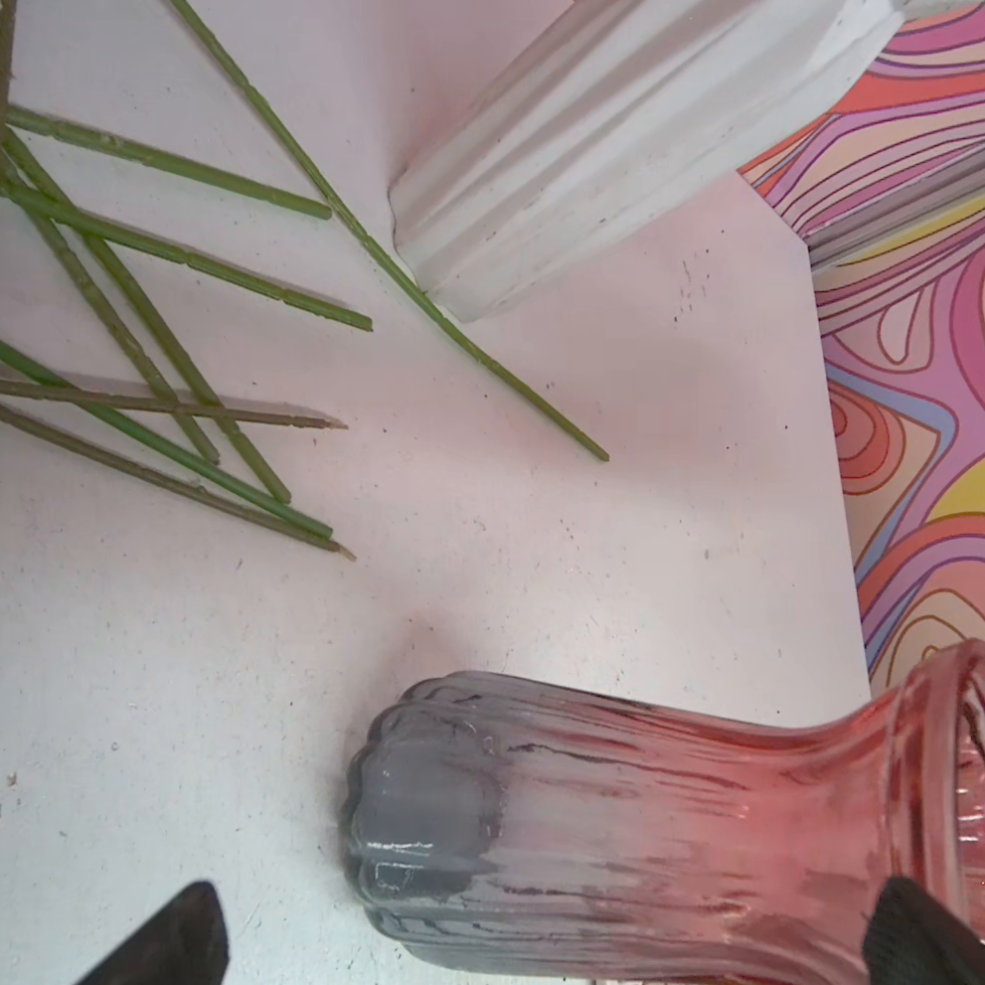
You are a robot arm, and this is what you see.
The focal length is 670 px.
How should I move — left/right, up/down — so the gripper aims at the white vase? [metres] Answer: right by 0.055 m, up by 0.124 m
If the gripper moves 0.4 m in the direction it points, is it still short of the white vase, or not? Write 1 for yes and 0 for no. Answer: 0
